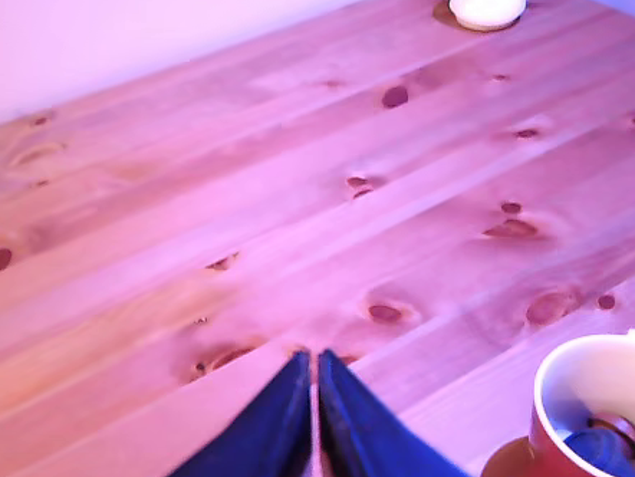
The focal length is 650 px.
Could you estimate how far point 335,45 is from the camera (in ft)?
2.409

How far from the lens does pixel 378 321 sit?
454 mm

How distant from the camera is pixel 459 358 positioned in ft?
1.408

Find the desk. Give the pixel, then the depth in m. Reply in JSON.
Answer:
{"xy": [181, 207], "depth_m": 0.553}

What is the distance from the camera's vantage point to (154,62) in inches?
27.73

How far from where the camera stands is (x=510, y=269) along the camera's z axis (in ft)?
1.579

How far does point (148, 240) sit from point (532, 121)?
361mm

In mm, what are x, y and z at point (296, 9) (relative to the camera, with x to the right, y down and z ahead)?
(-25, -270, 759)

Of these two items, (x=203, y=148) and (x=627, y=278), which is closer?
(x=627, y=278)

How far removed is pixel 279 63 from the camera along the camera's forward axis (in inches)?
28.04

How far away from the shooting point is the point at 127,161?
0.605m

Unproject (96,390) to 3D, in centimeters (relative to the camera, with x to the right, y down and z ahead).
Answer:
(-14.7, 10.1, 42.7)

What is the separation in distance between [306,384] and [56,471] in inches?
13.17

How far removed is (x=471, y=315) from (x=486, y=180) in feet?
0.480

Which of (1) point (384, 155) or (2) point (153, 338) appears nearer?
(2) point (153, 338)

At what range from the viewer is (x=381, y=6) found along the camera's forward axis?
792 mm

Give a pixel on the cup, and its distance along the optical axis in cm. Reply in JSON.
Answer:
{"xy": [627, 433], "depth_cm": 35.5}

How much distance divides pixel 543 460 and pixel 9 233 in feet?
1.462

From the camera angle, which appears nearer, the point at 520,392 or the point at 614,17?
the point at 520,392
